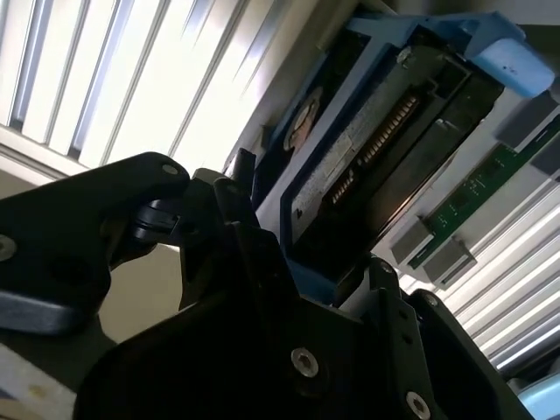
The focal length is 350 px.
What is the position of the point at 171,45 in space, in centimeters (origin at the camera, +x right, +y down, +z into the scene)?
(-6.8, -10.3, 21.7)

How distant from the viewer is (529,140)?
0.211 metres

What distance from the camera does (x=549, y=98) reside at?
0.204 meters

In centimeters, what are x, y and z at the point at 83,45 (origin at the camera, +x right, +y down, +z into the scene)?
(-12.5, -10.5, 22.0)

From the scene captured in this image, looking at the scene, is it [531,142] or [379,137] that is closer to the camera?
[379,137]

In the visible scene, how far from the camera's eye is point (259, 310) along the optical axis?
0.072 metres

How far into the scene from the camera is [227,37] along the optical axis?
214 millimetres

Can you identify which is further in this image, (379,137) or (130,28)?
(130,28)

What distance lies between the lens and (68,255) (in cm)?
6.7

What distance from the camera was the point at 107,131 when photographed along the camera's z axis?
0.250 m

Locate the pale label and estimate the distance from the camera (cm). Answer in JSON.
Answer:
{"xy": [326, 179], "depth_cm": 10.7}

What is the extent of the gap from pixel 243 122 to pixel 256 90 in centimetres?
2.4

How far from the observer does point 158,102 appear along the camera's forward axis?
23.7 centimetres

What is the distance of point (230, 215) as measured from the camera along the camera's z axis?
0.105 metres

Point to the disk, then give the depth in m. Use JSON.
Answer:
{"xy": [411, 148], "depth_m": 0.086}

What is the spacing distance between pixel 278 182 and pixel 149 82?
142 millimetres

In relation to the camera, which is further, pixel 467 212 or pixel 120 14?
pixel 467 212

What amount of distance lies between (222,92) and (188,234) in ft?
0.500

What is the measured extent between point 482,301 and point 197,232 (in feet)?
1.034
